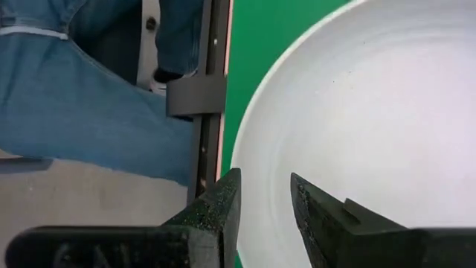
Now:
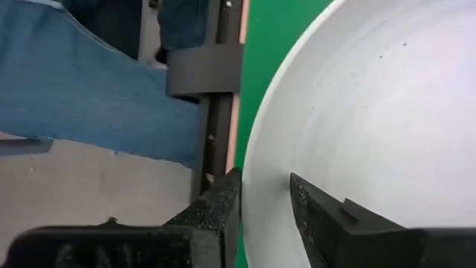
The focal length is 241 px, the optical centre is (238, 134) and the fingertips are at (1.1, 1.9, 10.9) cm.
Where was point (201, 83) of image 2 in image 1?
[195, 105]
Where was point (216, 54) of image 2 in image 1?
[206, 83]
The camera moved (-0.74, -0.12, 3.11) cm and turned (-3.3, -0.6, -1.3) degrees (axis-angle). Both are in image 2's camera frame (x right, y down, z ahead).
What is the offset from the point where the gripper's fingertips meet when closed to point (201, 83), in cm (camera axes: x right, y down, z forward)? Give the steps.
In image 1: (195, 105)
Lens distortion: small
Without the rotation = (195, 105) rotated by (3.3, 0.6, 1.3) degrees = (198, 90)
Disparity in y = 90 - 83 = 7 px, too small to triangulate
Estimated depth ~ 14.0 cm
Right of the camera = (x - centre x) * depth / focal length = (201 - 238) * 14.0 / 241 = -2.1 cm
Down from the camera = (y - centre y) * depth / focal length = (83 - 134) * 14.0 / 241 = -3.0 cm
From the fingertips = (right, down, depth) - fingertips = (-2.1, -3.0, 14.0) - (1.1, 1.9, 10.9) = (-3.2, -4.9, 3.1) cm
Would closing now pinch that exact spot? no
